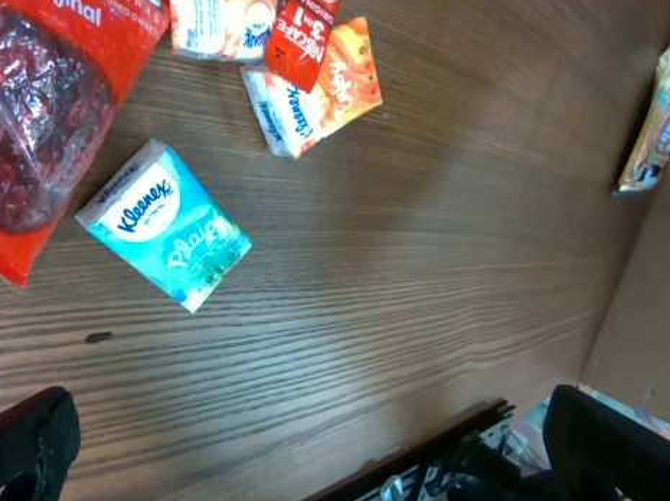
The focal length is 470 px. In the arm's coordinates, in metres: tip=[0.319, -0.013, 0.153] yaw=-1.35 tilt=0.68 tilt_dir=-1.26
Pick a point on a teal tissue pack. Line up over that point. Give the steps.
Teal tissue pack: at (153, 215)
Going straight down, the gripper lands at: (98, 219)
Gap right in the image ≈ 0.022 m
Gap up in the image ≈ -0.002 m
Image right, in the arm's axes = (cos(yaw), sin(yaw)) = (cos(-1.35), sin(-1.35)) = (0.219, -0.976)
Image up, in the arm's axes = (-sin(yaw), cos(yaw)) = (0.976, 0.219)
Move = gap right × image right + gap up × image up = 0.022 × (0.219, -0.976) + (-0.002) × (0.976, 0.219) = (0.003, -0.022) m
Target = tip + move = (0.319, -0.013) + (0.003, -0.022) = (0.322, -0.035) m
Distance to move = √(0.003² + (-0.022)²) = 0.022 m
Lined up to begin with (within 0.02 m)? 0.022 ≥ 0.02, so no
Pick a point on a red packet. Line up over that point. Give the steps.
Red packet: at (297, 48)
Going straight down, the gripper lands at: (98, 219)
Gap right in the image ≈ 0.101 m
Gap up in the image ≈ 0.068 m
Image right, in the arm's axes = (cos(yaw), sin(yaw)) = (cos(-1.35), sin(-1.35)) = (0.219, -0.976)
Image up, in the arm's axes = (-sin(yaw), cos(yaw)) = (0.976, 0.219)
Move = gap right × image right + gap up × image up = 0.101 × (0.219, -0.976) + 0.068 × (0.976, 0.219) = (0.088, -0.084) m
Target = tip + move = (0.319, -0.013) + (0.088, -0.084) = (0.407, -0.097) m
Distance to move = √(0.088² + (-0.084)²) = 0.122 m
Lined up to begin with (within 0.02 m)? 0.122 ≥ 0.02, so no
